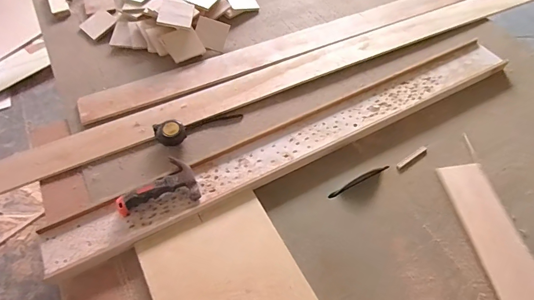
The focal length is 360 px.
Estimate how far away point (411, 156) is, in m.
0.798
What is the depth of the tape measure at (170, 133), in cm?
82.2
